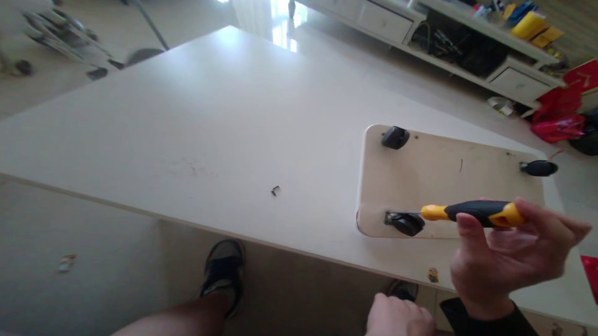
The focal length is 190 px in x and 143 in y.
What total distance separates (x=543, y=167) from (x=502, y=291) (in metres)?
0.430

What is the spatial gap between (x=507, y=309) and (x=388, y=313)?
125mm

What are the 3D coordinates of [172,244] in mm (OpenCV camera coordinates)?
(-377, 318, 673)

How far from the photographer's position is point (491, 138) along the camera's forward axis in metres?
0.599

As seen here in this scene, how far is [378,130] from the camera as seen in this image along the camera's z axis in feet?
1.187

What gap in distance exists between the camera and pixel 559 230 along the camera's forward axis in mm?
85

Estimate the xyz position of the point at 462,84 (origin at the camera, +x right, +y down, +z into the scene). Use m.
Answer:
(1.420, -0.983, 1.512)

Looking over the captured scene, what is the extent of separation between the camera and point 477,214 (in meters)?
0.129

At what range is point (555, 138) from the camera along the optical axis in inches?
48.36

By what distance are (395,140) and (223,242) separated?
0.664 meters

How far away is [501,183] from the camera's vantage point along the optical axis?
1.070ft

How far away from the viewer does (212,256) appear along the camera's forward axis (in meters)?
0.651

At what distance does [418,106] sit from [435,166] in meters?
1.100

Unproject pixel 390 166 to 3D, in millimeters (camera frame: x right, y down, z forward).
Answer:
(172, -5, 335)

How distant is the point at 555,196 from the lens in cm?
74.1

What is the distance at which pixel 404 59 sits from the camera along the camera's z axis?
1609mm

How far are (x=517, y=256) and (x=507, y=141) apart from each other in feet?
2.688

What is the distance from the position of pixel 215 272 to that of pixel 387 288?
572mm
